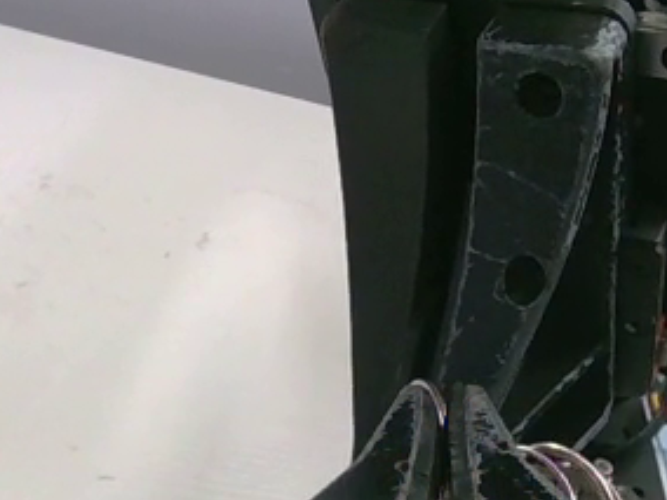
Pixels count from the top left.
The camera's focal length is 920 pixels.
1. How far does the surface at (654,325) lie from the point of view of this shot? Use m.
Approximately 0.193m.
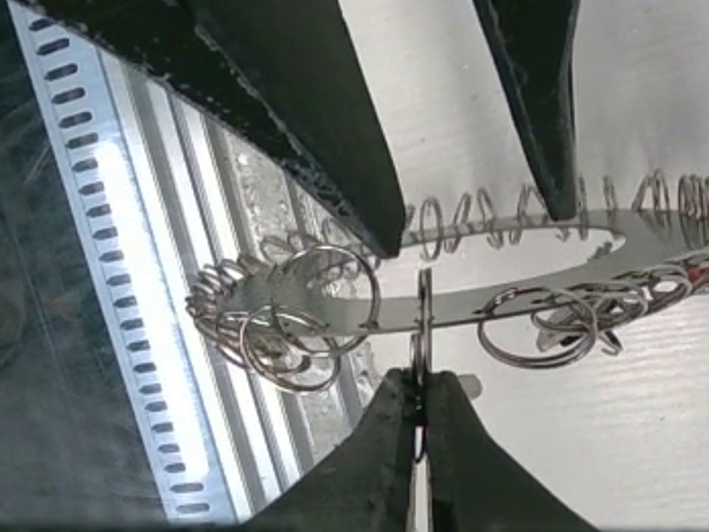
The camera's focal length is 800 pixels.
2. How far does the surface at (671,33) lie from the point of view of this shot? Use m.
Approximately 0.288m.
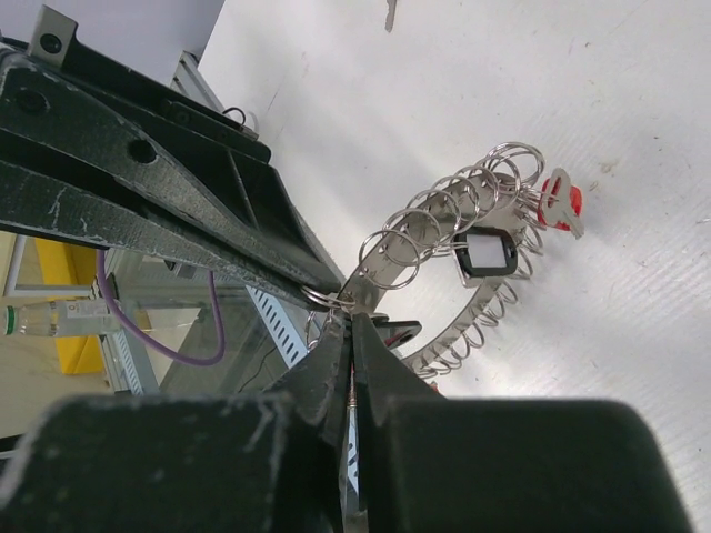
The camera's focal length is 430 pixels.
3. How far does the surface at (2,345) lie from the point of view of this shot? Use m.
Approximately 2.269m.
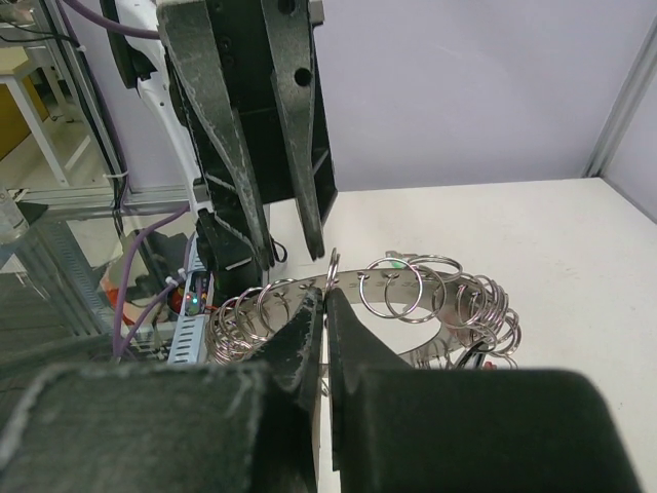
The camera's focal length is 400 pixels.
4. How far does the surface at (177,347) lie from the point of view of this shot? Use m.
Approximately 0.526m.
